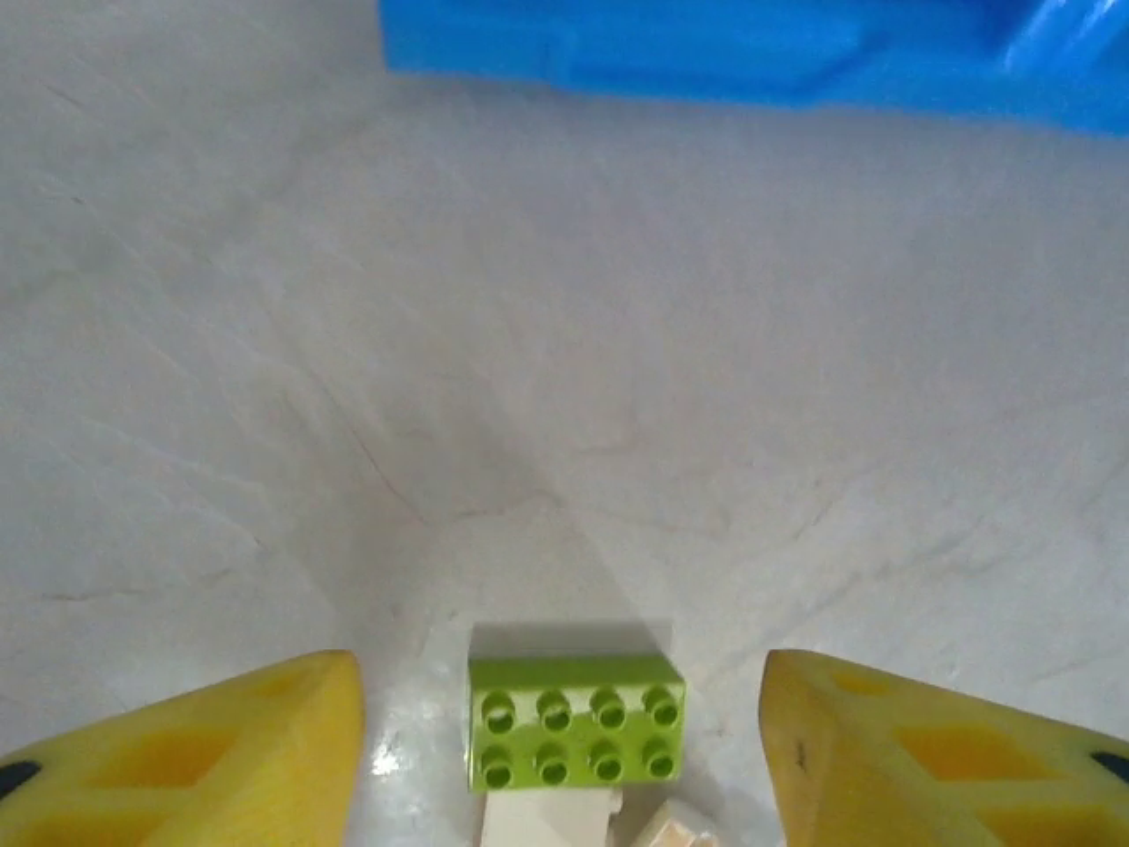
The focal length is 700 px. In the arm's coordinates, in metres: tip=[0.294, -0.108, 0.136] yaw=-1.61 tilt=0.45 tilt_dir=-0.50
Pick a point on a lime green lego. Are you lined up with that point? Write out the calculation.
Lime green lego: pixel (574, 715)
Spot straight below the gripper: (476, 522)
Error right in the image: about 0.025 m
Error up in the image: about -0.053 m
Image right, in the arm's axes = (cos(yaw), sin(yaw)) = (cos(-1.61), sin(-1.61)) = (-0.039, -0.999)
Image up, in the arm's axes = (-sin(yaw), cos(yaw)) = (0.999, -0.039)
Move = error right * image right + error up * image up = 0.025 * (-0.039, -0.999) + (-0.053) * (0.999, -0.039) = (-0.054, -0.023) m
New position = tip + move = (0.294, -0.108) + (-0.054, -0.023) = (0.240, -0.131) m
Distance to move = sqrt((-0.054)^2 + (-0.023)^2) = 0.059 m
Lined up (within 0.02 m)? 0.059 >= 0.02, so no
